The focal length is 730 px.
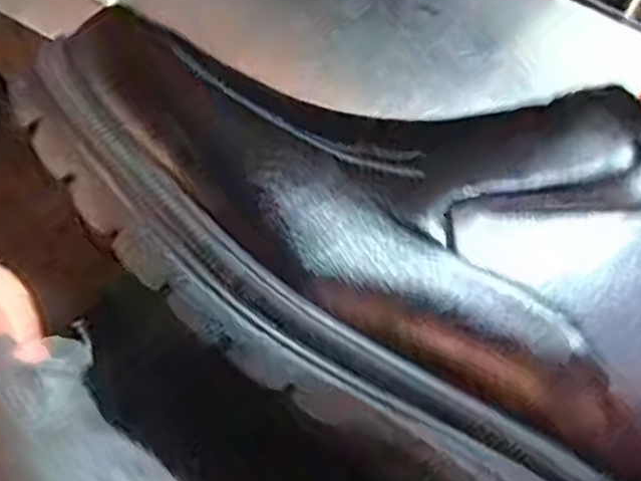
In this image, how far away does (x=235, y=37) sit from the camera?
0.525 m

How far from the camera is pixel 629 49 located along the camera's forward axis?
525 millimetres

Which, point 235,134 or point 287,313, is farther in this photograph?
point 235,134

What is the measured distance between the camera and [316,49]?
0.530 meters

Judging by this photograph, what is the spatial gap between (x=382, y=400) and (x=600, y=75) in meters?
0.390

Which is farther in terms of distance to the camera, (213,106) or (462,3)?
(462,3)

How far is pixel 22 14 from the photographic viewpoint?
540 mm

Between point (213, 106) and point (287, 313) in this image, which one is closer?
point (287, 313)

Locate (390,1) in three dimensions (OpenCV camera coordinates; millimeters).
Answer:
(53, -178, 533)

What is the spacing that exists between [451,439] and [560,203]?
0.083 meters

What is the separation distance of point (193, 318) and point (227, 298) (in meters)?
0.011

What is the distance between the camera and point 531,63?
20.88 inches

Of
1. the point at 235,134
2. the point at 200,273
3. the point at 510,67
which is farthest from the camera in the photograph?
the point at 510,67

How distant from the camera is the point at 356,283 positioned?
0.767 ft

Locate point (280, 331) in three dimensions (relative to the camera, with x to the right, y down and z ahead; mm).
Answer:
(-11, 27, 219)

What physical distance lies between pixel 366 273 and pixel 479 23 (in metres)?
0.365

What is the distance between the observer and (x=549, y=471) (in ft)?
0.765

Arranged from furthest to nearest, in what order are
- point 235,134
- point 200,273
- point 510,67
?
point 510,67 → point 235,134 → point 200,273

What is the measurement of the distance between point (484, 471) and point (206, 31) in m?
0.390

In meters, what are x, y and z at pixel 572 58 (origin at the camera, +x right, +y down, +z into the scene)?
(0.189, -0.136, 0.531)

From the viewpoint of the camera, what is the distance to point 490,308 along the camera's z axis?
9.03 inches

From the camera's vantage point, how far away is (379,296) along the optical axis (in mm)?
233

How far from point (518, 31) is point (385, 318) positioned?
14.90 inches
